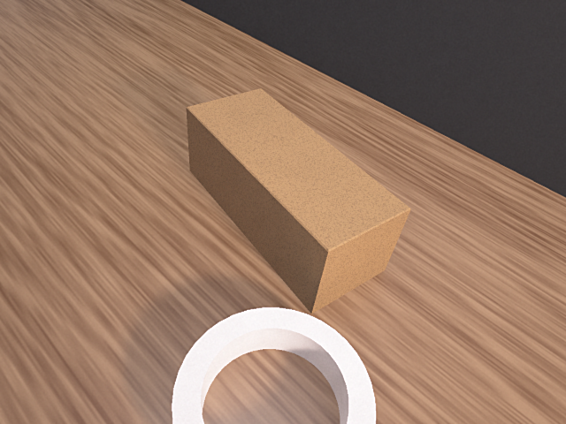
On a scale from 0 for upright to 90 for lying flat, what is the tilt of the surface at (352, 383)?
90 deg
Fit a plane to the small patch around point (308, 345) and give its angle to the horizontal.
90 deg
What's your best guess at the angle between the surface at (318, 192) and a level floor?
0 deg
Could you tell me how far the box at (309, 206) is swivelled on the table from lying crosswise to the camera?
54 deg
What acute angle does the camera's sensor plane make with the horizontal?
46 deg
